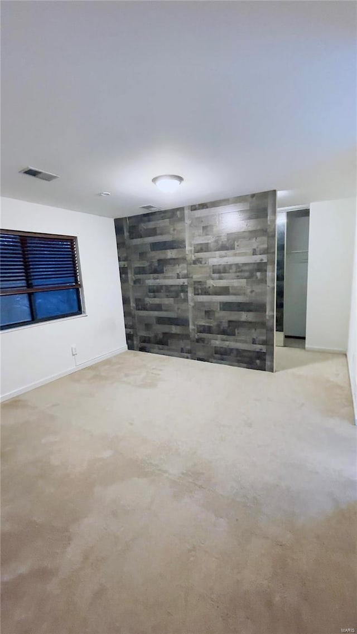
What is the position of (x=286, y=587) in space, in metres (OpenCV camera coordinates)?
(0.50, 1.25, 1.28)

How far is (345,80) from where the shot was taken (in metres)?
1.42

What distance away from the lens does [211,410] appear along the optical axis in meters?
2.89

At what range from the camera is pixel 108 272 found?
4.75 metres

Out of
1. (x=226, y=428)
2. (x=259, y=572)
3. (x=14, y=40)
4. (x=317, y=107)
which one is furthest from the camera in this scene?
(x=226, y=428)

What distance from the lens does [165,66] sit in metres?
1.29

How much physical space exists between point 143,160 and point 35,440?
8.73 feet

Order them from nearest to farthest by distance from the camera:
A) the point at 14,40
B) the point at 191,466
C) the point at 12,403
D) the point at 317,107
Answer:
the point at 14,40 < the point at 317,107 < the point at 191,466 < the point at 12,403

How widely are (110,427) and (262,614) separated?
183 centimetres

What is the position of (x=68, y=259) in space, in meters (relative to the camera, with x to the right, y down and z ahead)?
(-1.66, -0.86, 4.16)

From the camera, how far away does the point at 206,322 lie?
13.9 feet

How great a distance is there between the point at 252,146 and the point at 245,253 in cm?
168

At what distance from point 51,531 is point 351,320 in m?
3.90

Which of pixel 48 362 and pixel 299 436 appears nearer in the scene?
pixel 299 436

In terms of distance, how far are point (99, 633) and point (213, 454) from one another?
1.26m

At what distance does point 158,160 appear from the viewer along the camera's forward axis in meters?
2.36

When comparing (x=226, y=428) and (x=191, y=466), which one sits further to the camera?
(x=226, y=428)

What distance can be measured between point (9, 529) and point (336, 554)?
1835 millimetres

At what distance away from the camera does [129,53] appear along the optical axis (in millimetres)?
1199

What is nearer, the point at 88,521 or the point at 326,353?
the point at 88,521

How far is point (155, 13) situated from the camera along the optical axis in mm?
1009

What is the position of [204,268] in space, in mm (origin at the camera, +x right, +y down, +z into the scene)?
(392, -714, 4086)

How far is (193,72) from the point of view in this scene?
1.33 metres
